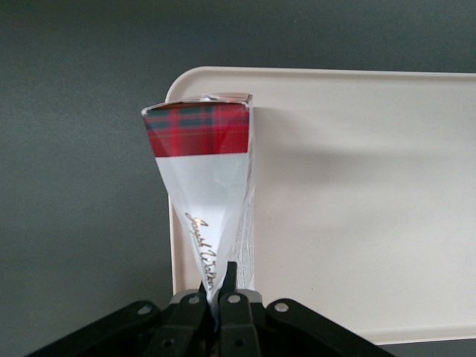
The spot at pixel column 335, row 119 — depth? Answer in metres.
0.256
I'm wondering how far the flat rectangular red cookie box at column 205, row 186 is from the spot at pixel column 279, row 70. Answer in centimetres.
15.7
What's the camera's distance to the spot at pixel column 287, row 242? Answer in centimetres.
27.4
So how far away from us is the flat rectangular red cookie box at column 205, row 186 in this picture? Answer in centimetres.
12.6
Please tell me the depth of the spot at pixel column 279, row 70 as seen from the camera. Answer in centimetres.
24.1
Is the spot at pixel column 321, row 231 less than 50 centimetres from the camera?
Yes.
